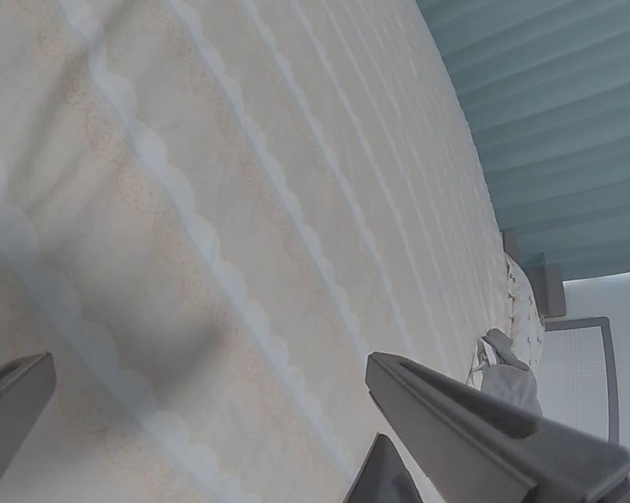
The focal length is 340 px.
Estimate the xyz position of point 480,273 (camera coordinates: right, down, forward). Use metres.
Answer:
(0.417, 0.062, 0.856)

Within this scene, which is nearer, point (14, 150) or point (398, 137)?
point (14, 150)

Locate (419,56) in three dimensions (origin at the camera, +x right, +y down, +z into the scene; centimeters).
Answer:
(25.9, -42.5, 70.4)

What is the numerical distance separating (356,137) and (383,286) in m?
0.15

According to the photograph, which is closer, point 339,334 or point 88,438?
point 88,438

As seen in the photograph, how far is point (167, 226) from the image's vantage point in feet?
0.49

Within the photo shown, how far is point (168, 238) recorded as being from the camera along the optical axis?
0.15m

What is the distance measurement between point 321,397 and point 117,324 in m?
0.17

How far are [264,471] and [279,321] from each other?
0.310 feet

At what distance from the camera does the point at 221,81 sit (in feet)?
0.61

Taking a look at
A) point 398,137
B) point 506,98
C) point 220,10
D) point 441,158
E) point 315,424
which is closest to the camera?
point 220,10

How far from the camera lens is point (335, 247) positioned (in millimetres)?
273

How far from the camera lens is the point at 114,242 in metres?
0.12

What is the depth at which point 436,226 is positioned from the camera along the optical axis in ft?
1.76

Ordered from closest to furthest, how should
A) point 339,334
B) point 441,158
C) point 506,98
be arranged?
1. point 339,334
2. point 441,158
3. point 506,98

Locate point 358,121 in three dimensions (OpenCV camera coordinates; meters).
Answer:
(0.050, -0.133, 0.343)

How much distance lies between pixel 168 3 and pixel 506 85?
5.167 ft

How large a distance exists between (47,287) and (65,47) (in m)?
0.11

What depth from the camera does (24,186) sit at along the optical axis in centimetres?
9.2

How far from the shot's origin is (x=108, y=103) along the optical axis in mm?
124

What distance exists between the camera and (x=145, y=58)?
0.14 m

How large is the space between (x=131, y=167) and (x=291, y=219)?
118 mm

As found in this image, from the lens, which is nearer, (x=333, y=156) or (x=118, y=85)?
(x=118, y=85)
